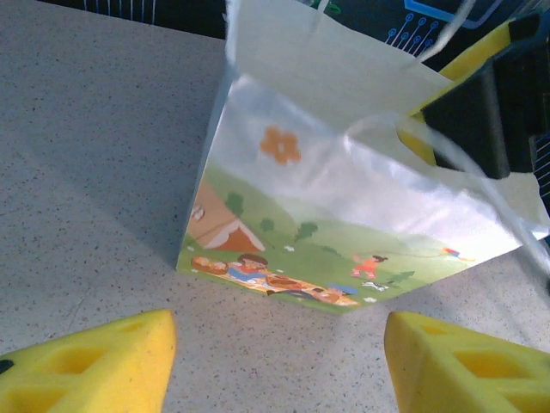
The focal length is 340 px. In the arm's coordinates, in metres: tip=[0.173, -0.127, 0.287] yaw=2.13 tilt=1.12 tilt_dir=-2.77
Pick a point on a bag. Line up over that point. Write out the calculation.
Bag: at (318, 217)
Spot straight below the gripper: (170, 404)
Gap right in the image: about 0.063 m
Gap up in the image: about 0.106 m
Image right, in the arm's axes = (cos(yaw), sin(yaw)) = (cos(2.13), sin(2.13)) = (-0.531, 0.848)
Image up, in the arm's axes = (-sin(yaw), cos(yaw)) = (-0.848, -0.531)
Move = gap right * image right + gap up * image up = 0.063 * (-0.531, 0.848) + 0.106 * (-0.848, -0.531) = (-0.123, -0.003) m
New position = tip + move = (0.173, -0.127) + (-0.123, -0.003) = (0.050, -0.130) m
Distance to move = sqrt((-0.123)^2 + (-0.003)^2) = 0.123 m
Already lined up (within 0.02 m)? 0.123 >= 0.02, so no
